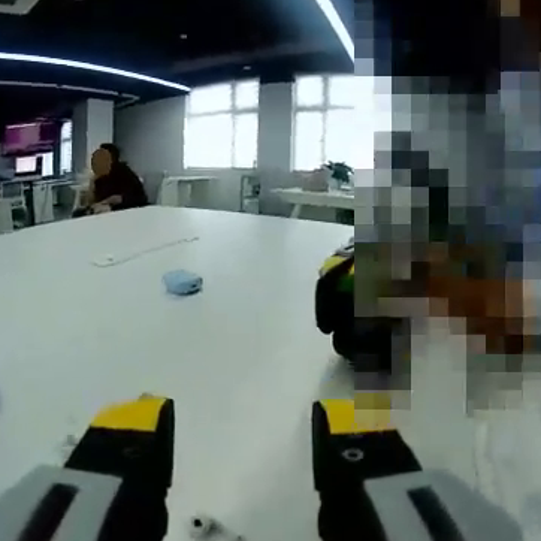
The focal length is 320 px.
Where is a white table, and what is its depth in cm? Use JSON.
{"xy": [56, 322], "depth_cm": 33.6}
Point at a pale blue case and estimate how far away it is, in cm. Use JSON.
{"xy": [183, 281], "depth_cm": 44.0}
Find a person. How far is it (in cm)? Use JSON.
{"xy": [112, 178], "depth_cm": 255.3}
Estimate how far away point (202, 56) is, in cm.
379.1
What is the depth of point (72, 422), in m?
0.19
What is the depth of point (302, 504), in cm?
13.7
